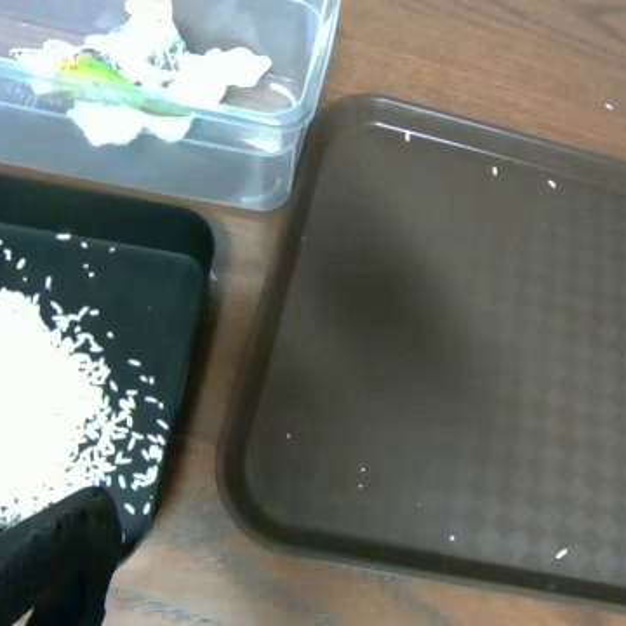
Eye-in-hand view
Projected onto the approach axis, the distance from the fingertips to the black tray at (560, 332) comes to 25.4 cm.
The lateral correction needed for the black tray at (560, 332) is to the right.
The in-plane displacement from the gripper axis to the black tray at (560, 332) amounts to 11.2 cm right and 10.1 cm down.
